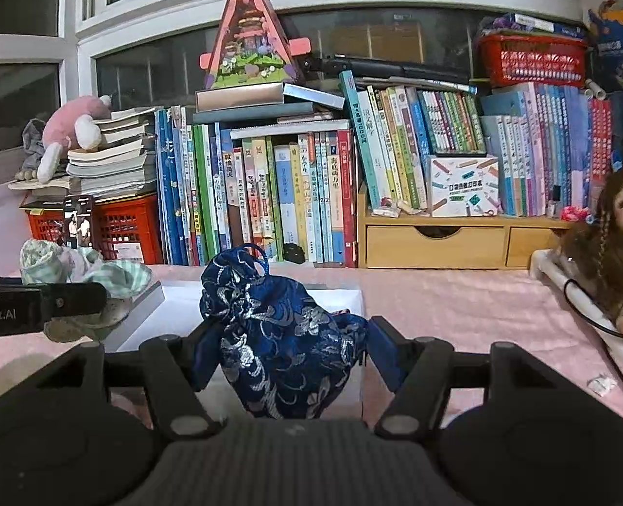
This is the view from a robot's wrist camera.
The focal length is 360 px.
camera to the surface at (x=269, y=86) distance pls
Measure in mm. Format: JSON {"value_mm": 581}
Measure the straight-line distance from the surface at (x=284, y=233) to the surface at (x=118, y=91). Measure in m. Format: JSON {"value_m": 0.702}
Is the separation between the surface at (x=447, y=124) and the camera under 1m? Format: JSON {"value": true}
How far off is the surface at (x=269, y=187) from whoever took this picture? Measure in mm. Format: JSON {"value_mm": 633}
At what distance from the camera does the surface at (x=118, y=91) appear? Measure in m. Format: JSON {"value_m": 0.877}
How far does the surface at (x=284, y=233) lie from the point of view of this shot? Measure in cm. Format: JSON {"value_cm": 67.0}
